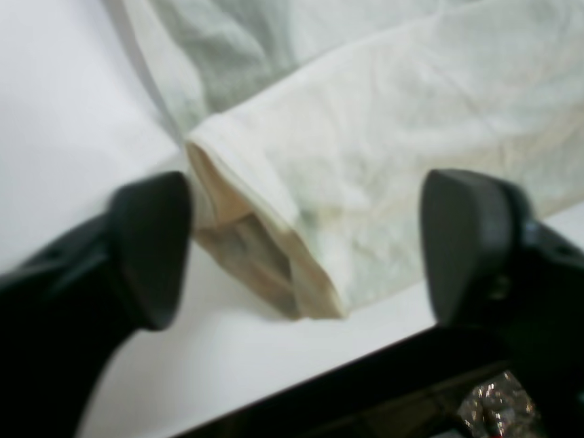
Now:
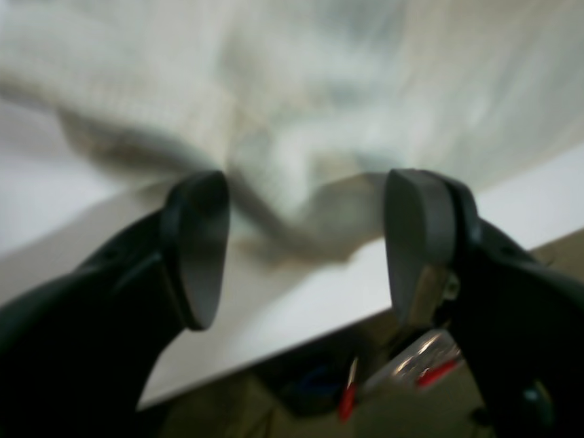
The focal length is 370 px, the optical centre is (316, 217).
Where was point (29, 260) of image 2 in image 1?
hidden
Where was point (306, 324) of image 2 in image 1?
[313, 362]
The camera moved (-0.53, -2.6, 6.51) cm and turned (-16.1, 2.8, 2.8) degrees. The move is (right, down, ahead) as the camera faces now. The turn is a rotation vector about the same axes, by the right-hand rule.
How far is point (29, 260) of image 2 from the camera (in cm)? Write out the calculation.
Match in image 1: hidden, so can't triangulate
Depth by eye ≈ 14.2 cm
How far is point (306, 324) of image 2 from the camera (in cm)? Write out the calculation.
Match in image 1: (313, 362)
Lens distortion: small
With the camera's turn undone = (313, 362) rotated by (16.1, -2.8, -2.8) degrees = (300, 252)
Shift in y = 252 - 324 = -72 px
Pixels from centre = 252 - 217 = 35 px
Depth = (focal length · move down - pixels from centre · move ahead) / shift = (370 · (-2.6) - 35 · 6.51) / (-72) = (-962 - 227.85) / (-72) = -1189.85 / (-72) = 16.5 cm
